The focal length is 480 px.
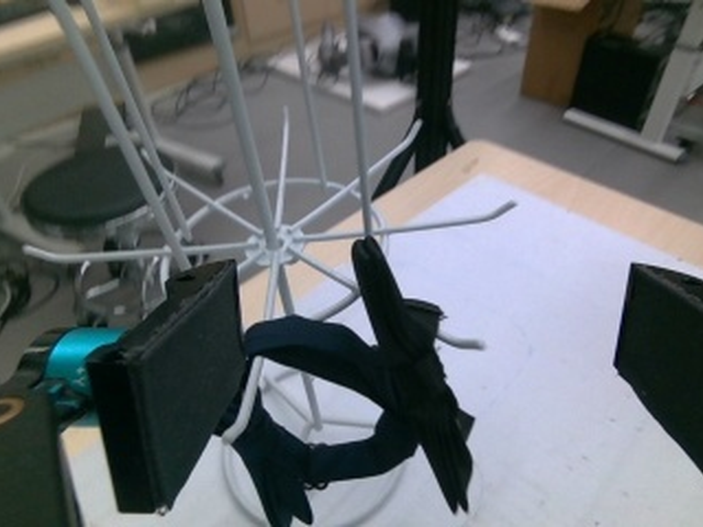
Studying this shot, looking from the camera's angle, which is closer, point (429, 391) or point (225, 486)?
point (429, 391)

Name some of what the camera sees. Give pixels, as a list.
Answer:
- bow (400, 363)

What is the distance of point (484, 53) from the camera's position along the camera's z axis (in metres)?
2.628

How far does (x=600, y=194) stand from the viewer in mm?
599

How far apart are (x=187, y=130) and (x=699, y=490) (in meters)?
2.180

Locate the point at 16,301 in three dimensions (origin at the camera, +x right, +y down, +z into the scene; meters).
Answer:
(-0.949, 0.109, 1.405)

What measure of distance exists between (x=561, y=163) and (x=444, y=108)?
2.152ft

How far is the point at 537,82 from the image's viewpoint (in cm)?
210.5

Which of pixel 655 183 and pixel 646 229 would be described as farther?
pixel 655 183

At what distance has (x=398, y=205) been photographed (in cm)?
60.3

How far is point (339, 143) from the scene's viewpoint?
1983mm

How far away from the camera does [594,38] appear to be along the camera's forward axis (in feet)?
5.923

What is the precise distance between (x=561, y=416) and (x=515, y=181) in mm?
359

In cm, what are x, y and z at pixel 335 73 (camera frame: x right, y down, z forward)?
(-7.8, -96.1, 240.5)

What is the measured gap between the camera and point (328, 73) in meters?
2.403

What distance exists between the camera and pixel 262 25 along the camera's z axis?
2.651 m

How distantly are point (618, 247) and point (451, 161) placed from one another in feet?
0.864

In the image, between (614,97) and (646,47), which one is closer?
(646,47)
